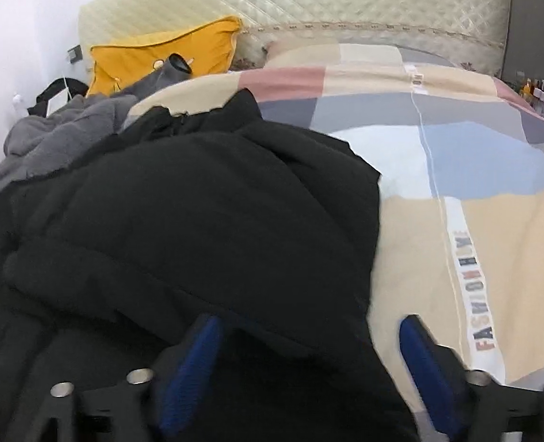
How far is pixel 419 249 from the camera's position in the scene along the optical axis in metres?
0.262

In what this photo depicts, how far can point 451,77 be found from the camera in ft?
1.818

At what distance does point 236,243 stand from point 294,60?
2.311ft

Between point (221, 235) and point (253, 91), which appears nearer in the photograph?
point (221, 235)

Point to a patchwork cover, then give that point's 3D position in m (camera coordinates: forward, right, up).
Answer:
(523, 218), at (0.261, 0.305, 0.009)

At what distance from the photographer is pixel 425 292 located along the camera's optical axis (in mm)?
224

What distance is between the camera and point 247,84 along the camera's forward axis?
58.9cm

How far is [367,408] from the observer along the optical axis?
123 millimetres

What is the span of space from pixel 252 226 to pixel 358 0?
0.981 meters

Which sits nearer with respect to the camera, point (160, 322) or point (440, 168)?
point (160, 322)

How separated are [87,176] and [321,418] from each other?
27.8 cm

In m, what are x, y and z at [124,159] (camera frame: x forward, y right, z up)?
(0.235, -0.133, 0.056)

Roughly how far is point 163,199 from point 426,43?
1.032 meters

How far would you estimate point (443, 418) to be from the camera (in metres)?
0.056

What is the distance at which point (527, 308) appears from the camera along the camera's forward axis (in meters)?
0.181

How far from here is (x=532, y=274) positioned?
20.5 cm

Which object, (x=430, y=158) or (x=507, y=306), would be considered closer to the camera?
(x=507, y=306)

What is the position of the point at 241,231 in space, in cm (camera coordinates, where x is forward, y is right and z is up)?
(16.7, -1.7, -0.6)
